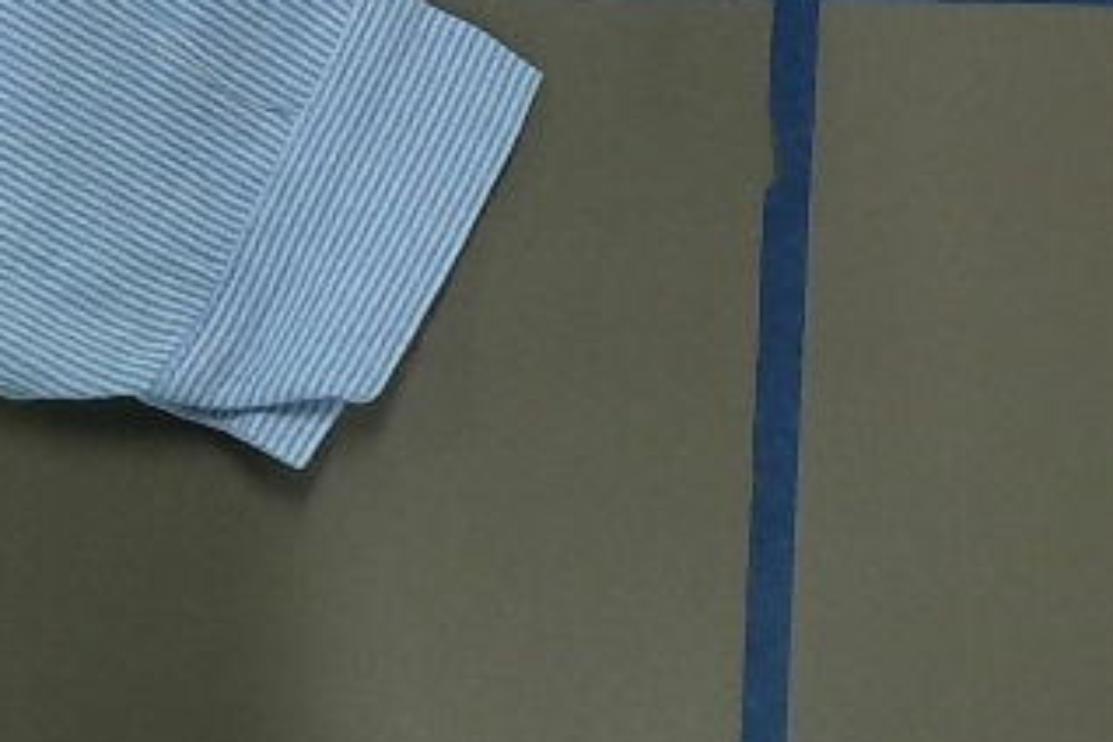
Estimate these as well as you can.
How long is the cuff, measured along its longest visible side? Report lengths in inches. Roughly is fine. Leave out the unit. 4
What's the camera's distance to the cuff? Report lengths in inches. Roughly is fine. Leave out the unit. 14
Would the cuff go between two walls 3.5 inches apart? Write 1 for yes and 0 for no. 1
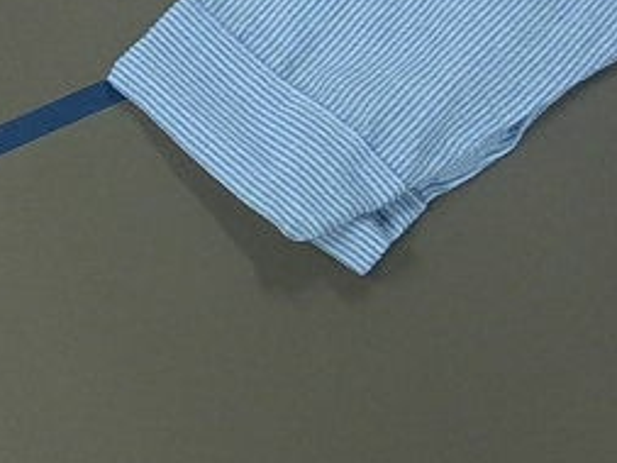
What's the camera's distance to the cuff? Report lengths in inches. Roughly is fine. Leave out the unit. 16
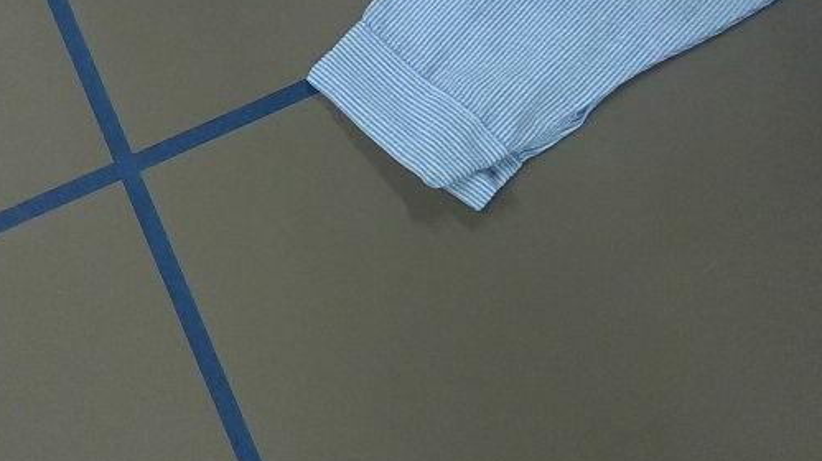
What's the camera's distance to the cuff? Report lengths in inches. Roughly is fine. Leave out the unit. 15
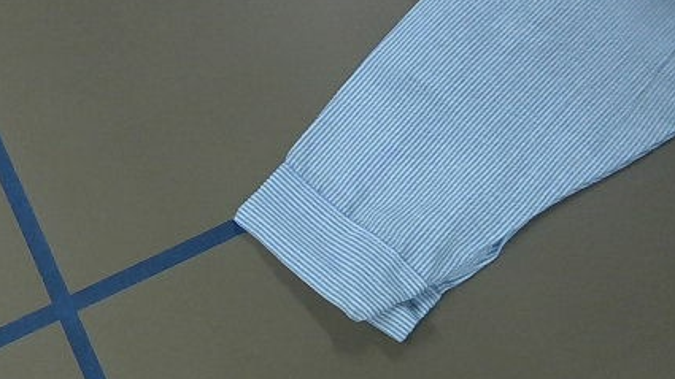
What's the camera's distance to the cuff? Report lengths in inches. Roughly is fine. Leave out the unit. 16
